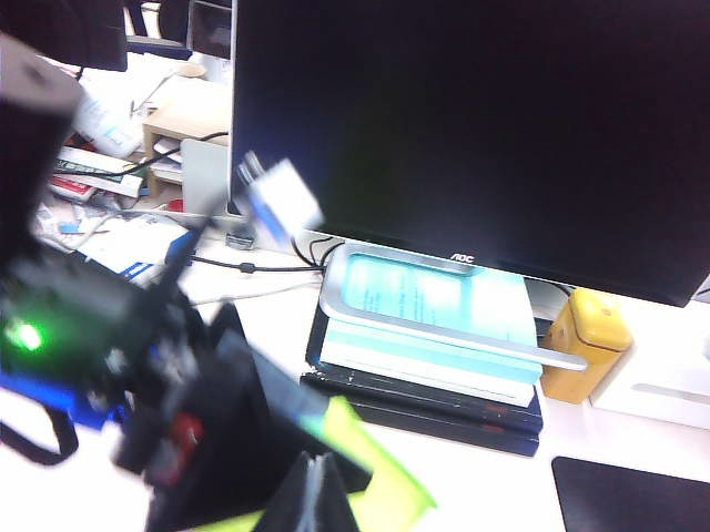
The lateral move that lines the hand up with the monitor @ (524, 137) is 15.2 cm right.
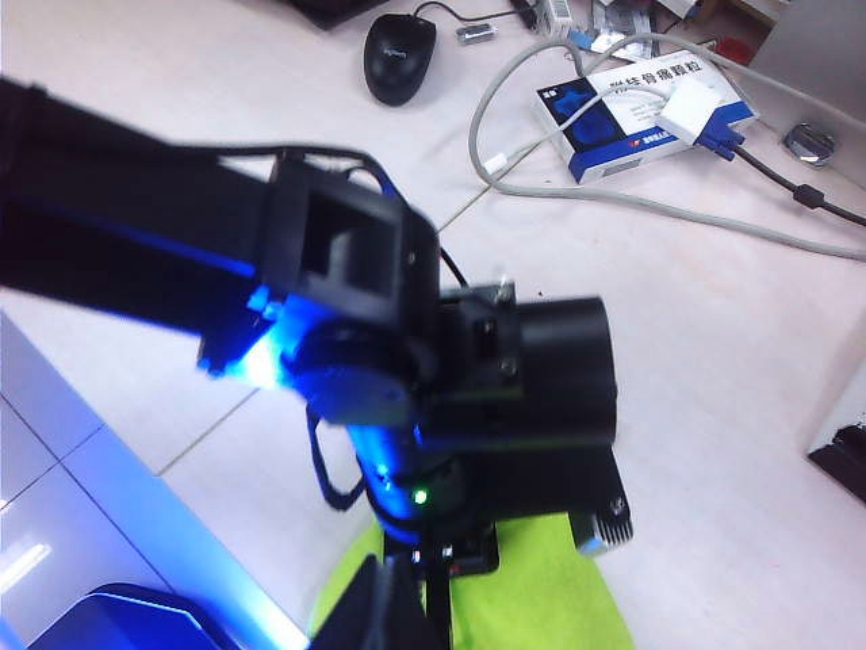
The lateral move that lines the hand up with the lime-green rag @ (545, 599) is 7.1 cm right.
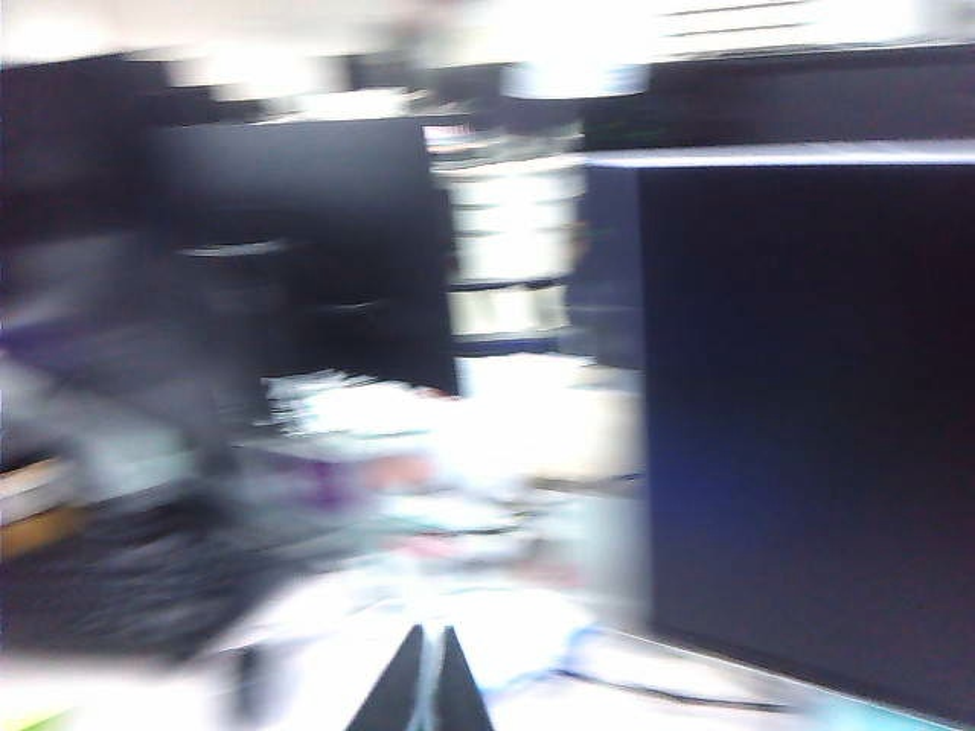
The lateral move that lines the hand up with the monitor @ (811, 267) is 15.9 cm right.
